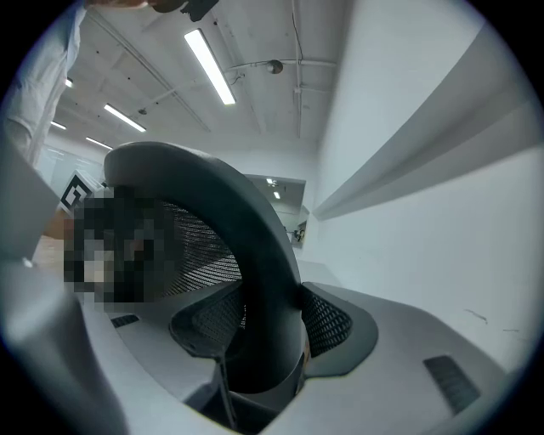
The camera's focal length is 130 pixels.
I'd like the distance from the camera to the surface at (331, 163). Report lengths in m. Depth: 1.19 m.
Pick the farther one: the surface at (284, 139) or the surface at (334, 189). The surface at (284, 139) is more distant.
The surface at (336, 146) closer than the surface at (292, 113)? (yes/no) yes
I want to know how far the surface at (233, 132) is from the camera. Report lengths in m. The depth is 2.78 m.
